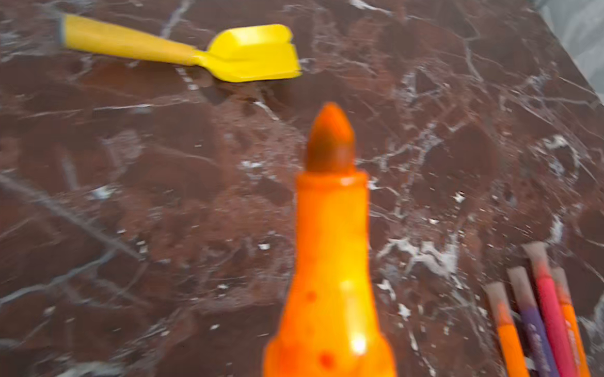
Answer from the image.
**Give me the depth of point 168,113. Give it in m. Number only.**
0.316

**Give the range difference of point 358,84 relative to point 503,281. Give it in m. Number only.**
0.071

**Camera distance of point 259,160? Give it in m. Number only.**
0.319

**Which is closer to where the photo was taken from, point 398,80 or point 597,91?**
point 398,80

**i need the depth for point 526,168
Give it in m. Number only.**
0.419

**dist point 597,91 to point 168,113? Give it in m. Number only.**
0.768

